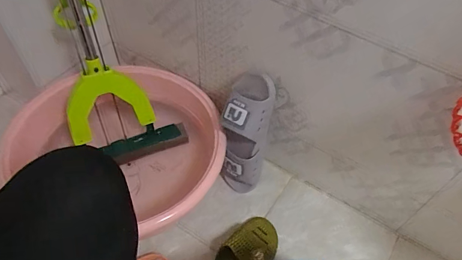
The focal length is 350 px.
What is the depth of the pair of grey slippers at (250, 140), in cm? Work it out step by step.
Edges: (256, 73), (233, 190)
Real size ≈ 27.6 cm
Size in pixels = √((256 − 233)² + (190 − 73)²) = 119 px
Depth = focal length × real size / size in pixels = 350 × 27.6 / 119 = 81.2 cm
